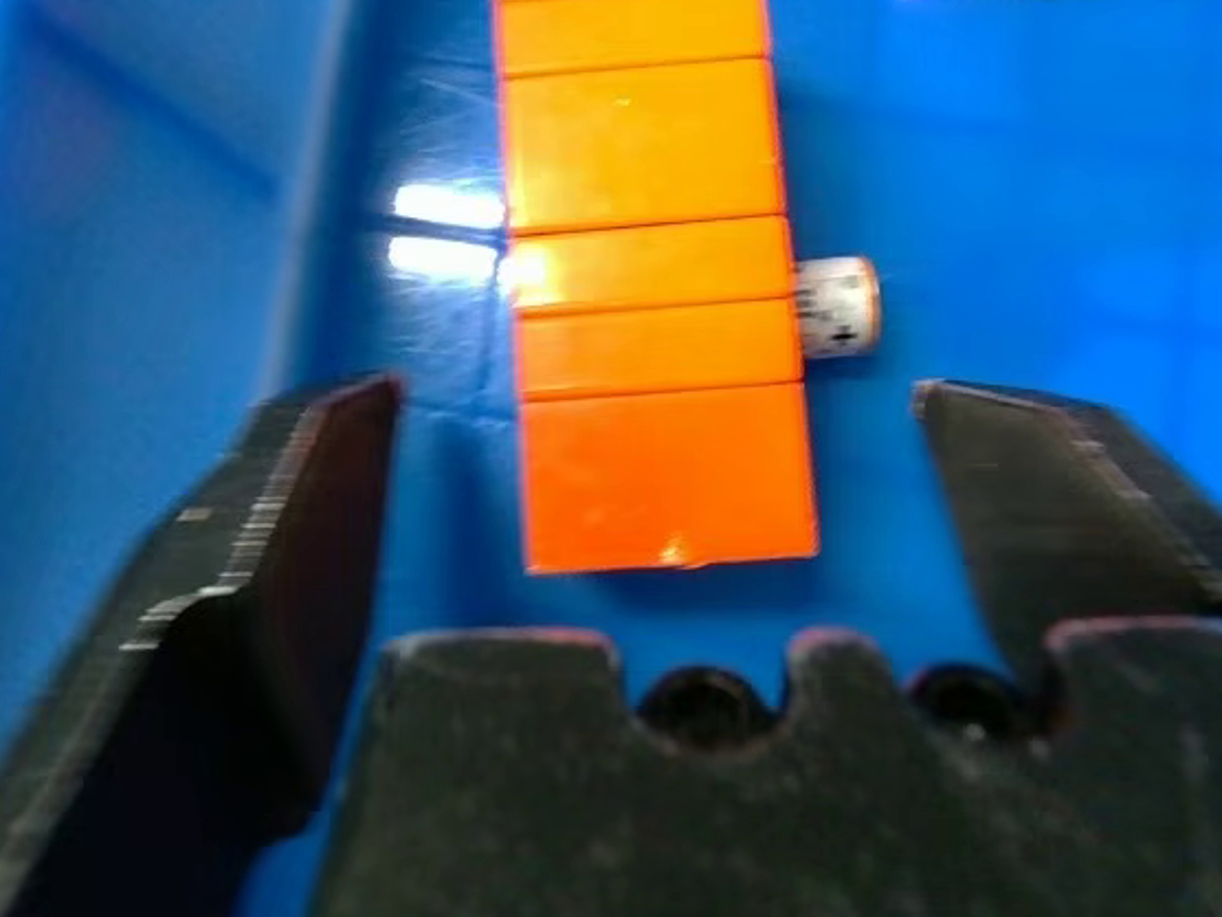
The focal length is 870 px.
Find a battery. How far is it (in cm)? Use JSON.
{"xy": [838, 306], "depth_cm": 10.6}
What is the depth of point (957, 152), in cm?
12.1
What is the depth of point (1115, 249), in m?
0.119
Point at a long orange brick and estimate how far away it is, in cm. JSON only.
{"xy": [647, 234], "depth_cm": 9.3}
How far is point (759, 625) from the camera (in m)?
0.107
